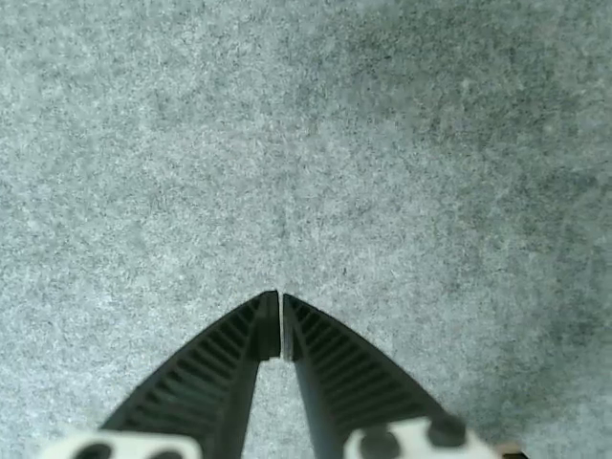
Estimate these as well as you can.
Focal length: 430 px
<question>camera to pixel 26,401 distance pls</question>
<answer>10.6 in</answer>
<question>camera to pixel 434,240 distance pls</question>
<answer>9.0 in</answer>
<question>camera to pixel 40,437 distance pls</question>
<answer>10.9 in</answer>
